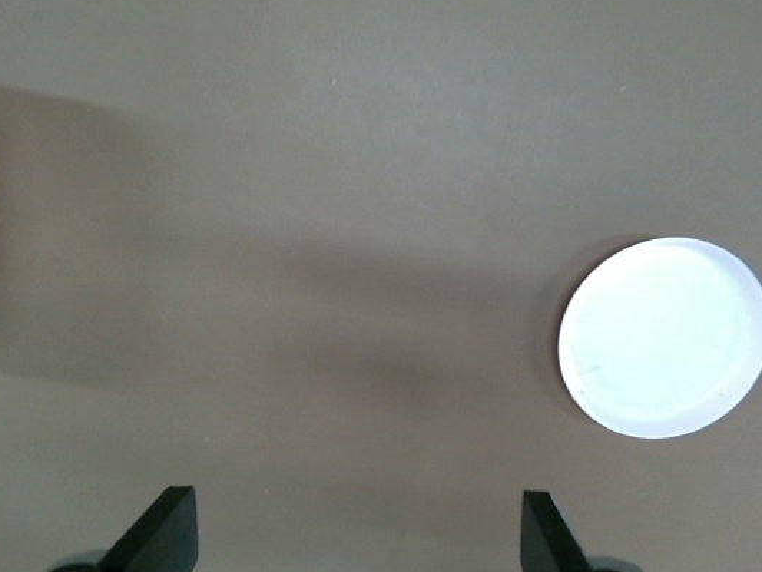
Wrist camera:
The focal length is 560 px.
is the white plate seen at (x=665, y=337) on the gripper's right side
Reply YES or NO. YES
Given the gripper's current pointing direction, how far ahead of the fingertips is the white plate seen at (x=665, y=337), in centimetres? 33.7
